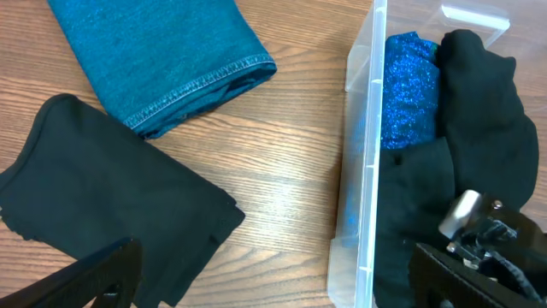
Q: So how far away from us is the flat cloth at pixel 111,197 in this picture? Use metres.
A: 0.275
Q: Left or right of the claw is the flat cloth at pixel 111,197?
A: left
